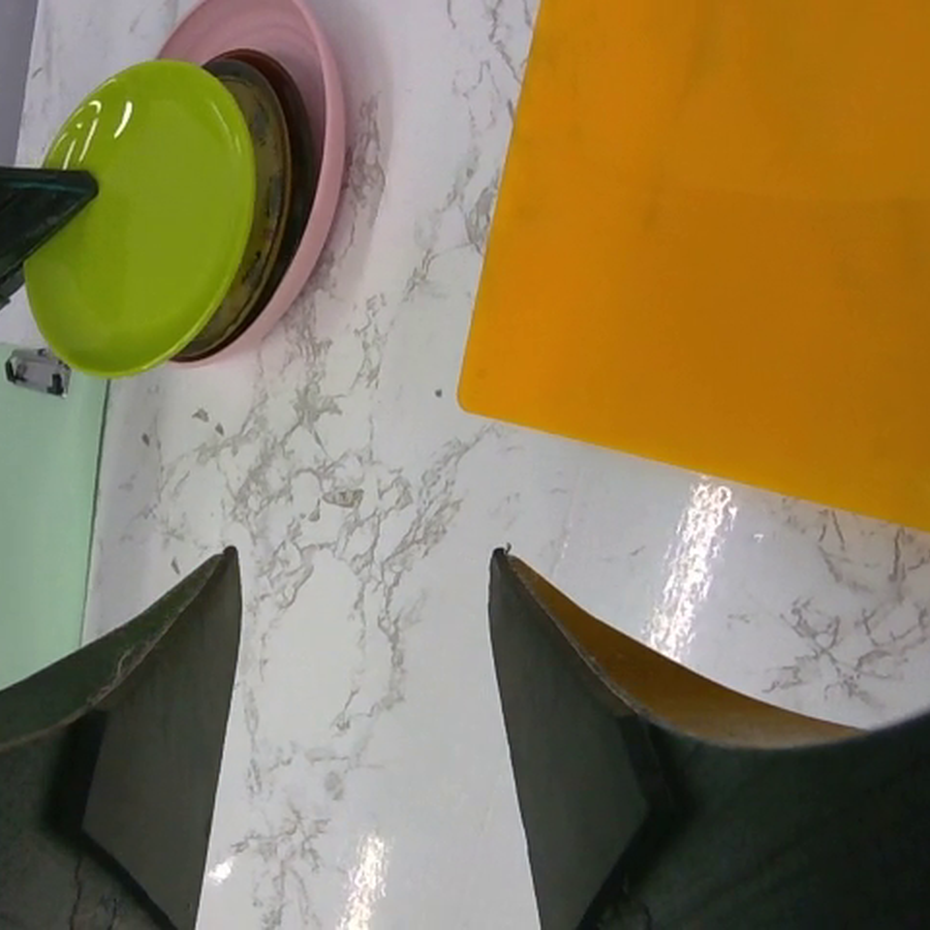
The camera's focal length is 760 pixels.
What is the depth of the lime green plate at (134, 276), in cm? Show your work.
True size ≈ 14.9 cm
Opposite edges: (113, 377), (172, 63)
Size in the image = √((172 − 113)² + (377 − 63)²) = 319 px
Depth = focal length × true size ÷ size in the image = 760 × 14.9 ÷ 319 = 35.5 cm
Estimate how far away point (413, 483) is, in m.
0.33
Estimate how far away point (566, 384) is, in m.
0.28
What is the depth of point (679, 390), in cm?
24.5
